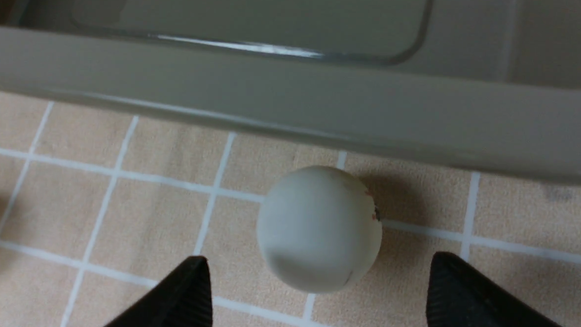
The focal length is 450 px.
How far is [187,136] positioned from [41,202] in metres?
0.07

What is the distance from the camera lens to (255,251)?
0.17 m

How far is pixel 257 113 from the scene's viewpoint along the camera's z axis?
0.278 ft

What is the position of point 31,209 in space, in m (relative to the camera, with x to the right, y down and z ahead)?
(-0.116, 0.021, 0.204)

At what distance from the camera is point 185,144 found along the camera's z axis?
0.642 feet

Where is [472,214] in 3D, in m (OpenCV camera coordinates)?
(0.064, 0.018, 0.156)

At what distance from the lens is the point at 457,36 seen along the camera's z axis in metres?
0.18

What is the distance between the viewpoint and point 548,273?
143 millimetres

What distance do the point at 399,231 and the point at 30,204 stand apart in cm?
16.3

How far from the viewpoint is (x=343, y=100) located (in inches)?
3.20

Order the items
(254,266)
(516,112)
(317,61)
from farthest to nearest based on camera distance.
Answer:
(317,61)
(254,266)
(516,112)

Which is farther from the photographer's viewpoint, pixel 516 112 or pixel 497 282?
pixel 497 282

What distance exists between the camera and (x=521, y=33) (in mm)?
173

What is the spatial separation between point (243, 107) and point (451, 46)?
0.393 feet

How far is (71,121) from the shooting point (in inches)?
8.51

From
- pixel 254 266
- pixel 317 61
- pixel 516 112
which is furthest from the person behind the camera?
pixel 317 61

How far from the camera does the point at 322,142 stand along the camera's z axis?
82mm

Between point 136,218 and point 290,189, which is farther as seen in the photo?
point 136,218

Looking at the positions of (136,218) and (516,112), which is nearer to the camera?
(516,112)

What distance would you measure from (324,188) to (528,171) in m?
0.07

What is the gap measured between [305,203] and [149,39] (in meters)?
0.13

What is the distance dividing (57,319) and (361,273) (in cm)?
12.7

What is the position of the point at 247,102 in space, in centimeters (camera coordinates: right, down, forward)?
(-0.8, -1.2, 8.6)
